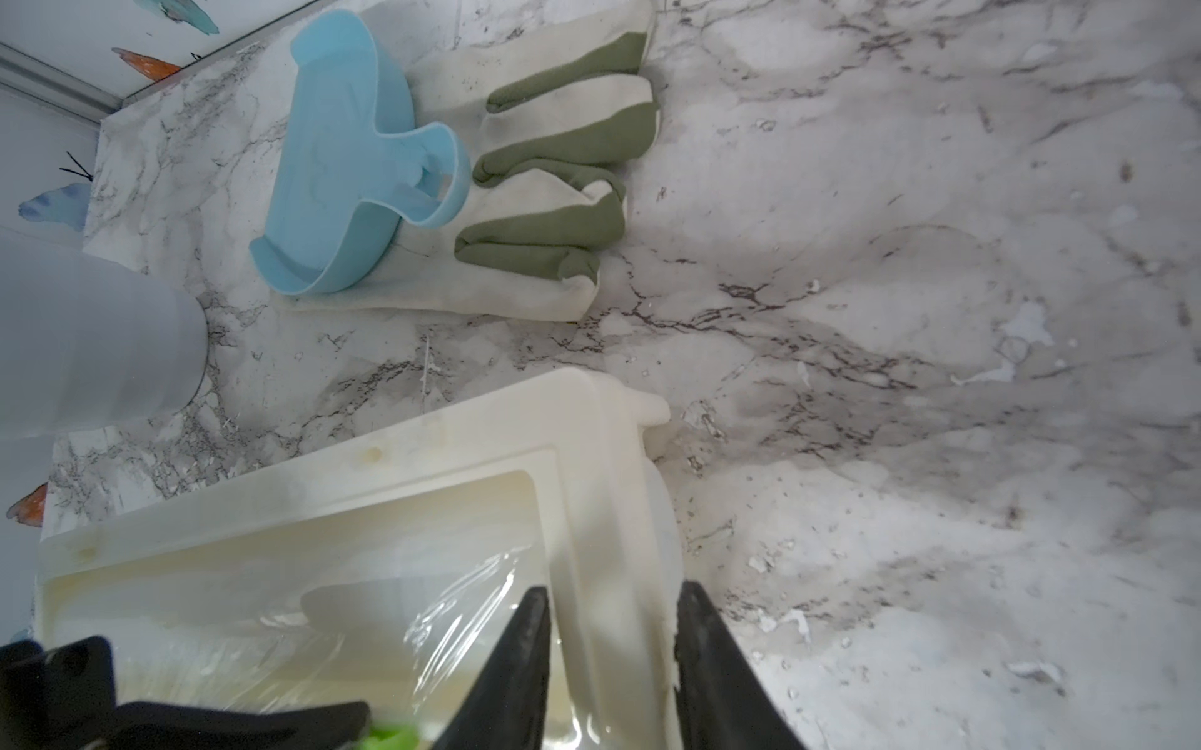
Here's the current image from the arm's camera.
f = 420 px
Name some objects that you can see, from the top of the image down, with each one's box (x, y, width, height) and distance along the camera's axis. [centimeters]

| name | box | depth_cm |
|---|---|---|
| light blue dustpan | [250, 11, 220, 284] | 24.2 |
| green object | [487, 32, 160, 80] | 17.7 |
| green object | [473, 101, 185, 86] | 17.3 |
| green object | [455, 159, 170, 124] | 18.2 |

